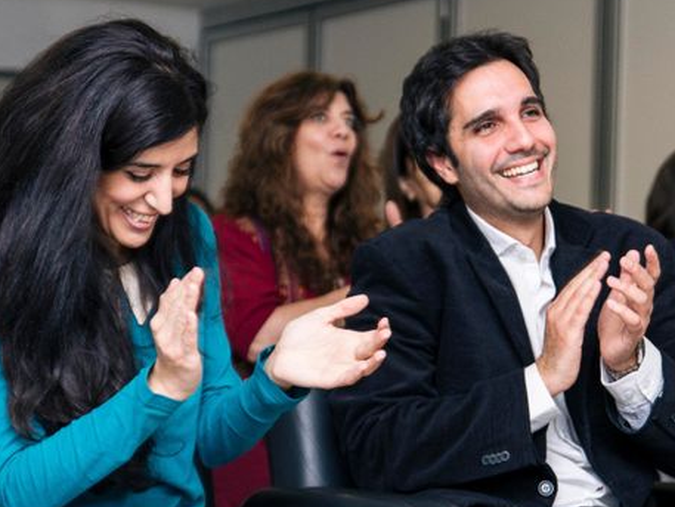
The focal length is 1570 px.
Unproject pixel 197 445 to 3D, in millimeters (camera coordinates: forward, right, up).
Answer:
(2523, -225, -308)

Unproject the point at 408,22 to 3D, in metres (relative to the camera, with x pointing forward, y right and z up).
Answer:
(8.10, 0.36, 1.18)

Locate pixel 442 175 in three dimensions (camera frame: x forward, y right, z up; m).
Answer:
(2.99, 0.20, 0.15)

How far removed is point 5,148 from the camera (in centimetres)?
236

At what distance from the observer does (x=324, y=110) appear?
4.51 m

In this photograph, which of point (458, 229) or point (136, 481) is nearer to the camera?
point (136, 481)

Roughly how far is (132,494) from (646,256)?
963 mm

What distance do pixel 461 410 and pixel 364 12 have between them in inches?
239

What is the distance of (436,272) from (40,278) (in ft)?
2.53

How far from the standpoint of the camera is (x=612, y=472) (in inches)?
106

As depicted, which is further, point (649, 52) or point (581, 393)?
point (649, 52)

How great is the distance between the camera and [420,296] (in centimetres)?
274

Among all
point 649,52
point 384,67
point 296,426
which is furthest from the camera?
point 384,67

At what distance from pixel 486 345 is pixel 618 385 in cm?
24

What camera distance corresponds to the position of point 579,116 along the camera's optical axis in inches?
281

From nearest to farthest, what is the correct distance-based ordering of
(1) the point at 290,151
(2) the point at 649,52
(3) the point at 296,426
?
1. (3) the point at 296,426
2. (1) the point at 290,151
3. (2) the point at 649,52

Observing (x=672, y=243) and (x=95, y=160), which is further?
(x=672, y=243)

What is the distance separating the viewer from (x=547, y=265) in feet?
9.37

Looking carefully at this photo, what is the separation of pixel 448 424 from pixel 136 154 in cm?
69

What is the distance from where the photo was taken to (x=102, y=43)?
2372 mm

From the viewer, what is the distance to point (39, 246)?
230 centimetres

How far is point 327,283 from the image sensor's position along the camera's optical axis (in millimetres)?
4305

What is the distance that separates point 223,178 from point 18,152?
6967mm
